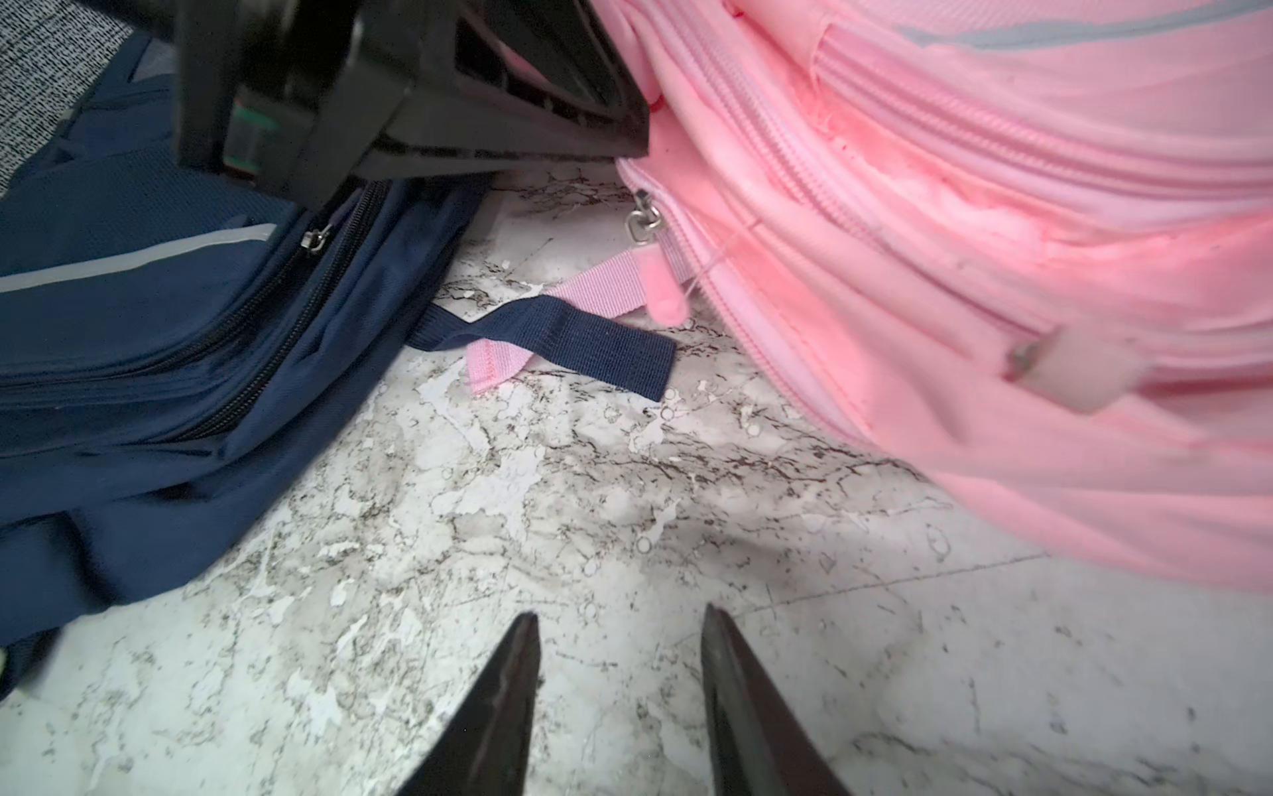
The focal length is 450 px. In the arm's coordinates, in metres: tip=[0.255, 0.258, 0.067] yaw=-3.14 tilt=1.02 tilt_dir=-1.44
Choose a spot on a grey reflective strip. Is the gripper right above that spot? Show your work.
Grey reflective strip: pixel (130, 261)
Spot straight below the gripper: (662, 656)
Error right in the image: about -0.241 m
Error up in the image: about 0.149 m
Image right, in the arm's axes = (cos(yaw), sin(yaw)) = (cos(-3.14), sin(-3.14)) = (-1.000, -0.002)
Image up, in the arm's axes = (-sin(yaw), cos(yaw)) = (0.002, -1.000)
Move = error right * image right + error up * image up = -0.241 * (-1.000, -0.002) + 0.149 * (0.002, -1.000) = (0.241, -0.149) m
Target = tip + move = (0.255, 0.258) + (0.241, -0.149) = (0.496, 0.109) m
Length of the move = sqrt(0.241^2 + (-0.149)^2) = 0.283 m
Lined up (within 0.02 m)? 0.283 >= 0.02, so no
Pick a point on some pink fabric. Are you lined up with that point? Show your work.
Pink fabric: pixel (935, 203)
Spot straight below the gripper: (662, 656)
Error right in the image: about 0.077 m
Error up in the image: about 0.083 m
Image right, in the arm's axes = (cos(yaw), sin(yaw)) = (cos(-3.14), sin(-3.14)) = (-1.000, -0.002)
Image up, in the arm's axes = (-sin(yaw), cos(yaw)) = (0.002, -1.000)
Move = error right * image right + error up * image up = 0.077 * (-1.000, -0.002) + 0.083 * (0.002, -1.000) = (-0.077, -0.083) m
Target = tip + move = (0.255, 0.258) + (-0.077, -0.083) = (0.178, 0.175) m
Length of the move = sqrt((-0.077)^2 + (-0.083)^2) = 0.113 m
Lined up (within 0.02 m)? 0.113 >= 0.02, so no
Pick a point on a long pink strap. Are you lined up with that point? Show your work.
Long pink strap: pixel (607, 291)
Spot straight below the gripper: (662, 656)
Error right in the image: about -0.014 m
Error up in the image: about 0.115 m
Image right, in the arm's axes = (cos(yaw), sin(yaw)) = (cos(-3.14), sin(-3.14)) = (-1.000, -0.002)
Image up, in the arm's axes = (-sin(yaw), cos(yaw)) = (0.002, -1.000)
Move = error right * image right + error up * image up = -0.014 * (-1.000, -0.002) + 0.115 * (0.002, -1.000) = (0.014, -0.115) m
Target = tip + move = (0.255, 0.258) + (0.014, -0.115) = (0.269, 0.143) m
Length of the move = sqrt(0.014^2 + (-0.115)^2) = 0.116 m
Lined up (within 0.02 m)? 0.116 >= 0.02, so no
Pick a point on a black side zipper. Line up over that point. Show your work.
Black side zipper: pixel (236, 407)
Spot straight below the gripper: (662, 656)
Error right in the image: about -0.161 m
Error up in the image: about 0.078 m
Image right, in the arm's axes = (cos(yaw), sin(yaw)) = (cos(-3.14), sin(-3.14)) = (-1.000, -0.002)
Image up, in the arm's axes = (-sin(yaw), cos(yaw)) = (0.002, -1.000)
Move = error right * image right + error up * image up = -0.161 * (-1.000, -0.002) + 0.078 * (0.002, -1.000) = (0.161, -0.078) m
Target = tip + move = (0.255, 0.258) + (0.161, -0.078) = (0.416, 0.180) m
Length of the move = sqrt(0.161^2 + (-0.078)^2) = 0.179 m
Lined up already (within 0.02 m)? 0.179 >= 0.02, so no
